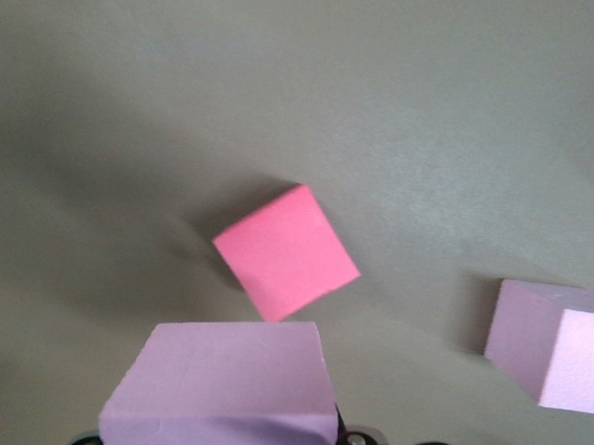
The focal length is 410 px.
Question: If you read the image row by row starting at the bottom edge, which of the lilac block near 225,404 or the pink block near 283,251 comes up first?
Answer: the lilac block

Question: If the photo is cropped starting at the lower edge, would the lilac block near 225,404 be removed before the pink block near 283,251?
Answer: yes

